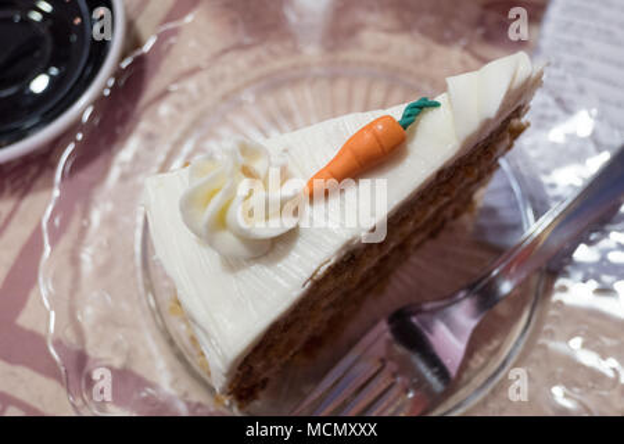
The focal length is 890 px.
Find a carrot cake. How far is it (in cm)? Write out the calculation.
Pixel: (330, 233)
Edges: (183, 305), (541, 72)
Size in pixels = √((541 - 183)² + (305 - 72)²) = 427 px
Actual size ≈ 11.9 cm
Depth = focal length · actual size / size in pixels = 890 · 11.9 / 427 = 24.8 cm
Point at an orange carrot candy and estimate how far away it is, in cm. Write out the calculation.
Pixel: (369, 146)
Edges: (307, 192), (433, 100)
Size in pixels = √((433 - 307)² + (192 - 100)²) = 156 px
Actual size ≈ 4.3 cm
Depth = focal length · actual size / size in pixels = 890 · 4.3 / 156 = 24.5 cm
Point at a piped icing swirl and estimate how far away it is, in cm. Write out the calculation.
Pixel: (240, 199)
Edges: (185, 222), (298, 181)
Size in pixels = √((298 - 185)² + (222 - 181)²) = 120 px
Actual size ≈ 3.3 cm
Depth = focal length · actual size / size in pixels = 890 · 3.3 / 120 = 24.5 cm
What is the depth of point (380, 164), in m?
0.253
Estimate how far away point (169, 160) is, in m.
0.322
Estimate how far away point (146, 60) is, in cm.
32.8
